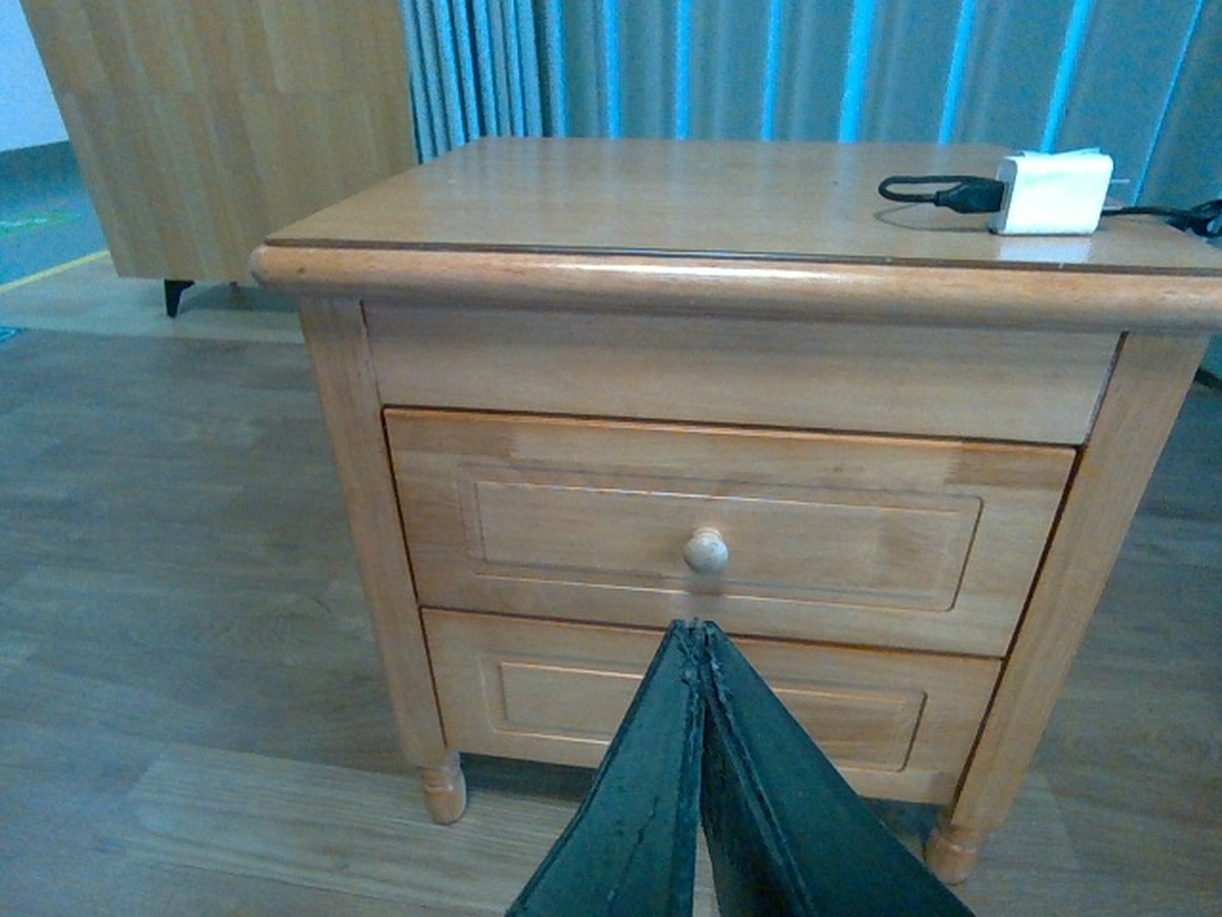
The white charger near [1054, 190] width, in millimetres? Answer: About 50 millimetres.
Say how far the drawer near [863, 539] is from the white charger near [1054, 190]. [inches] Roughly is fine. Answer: About 8 inches.
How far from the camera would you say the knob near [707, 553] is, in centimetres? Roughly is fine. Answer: About 42 centimetres.
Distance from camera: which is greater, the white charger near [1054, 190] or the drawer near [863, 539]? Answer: The drawer.
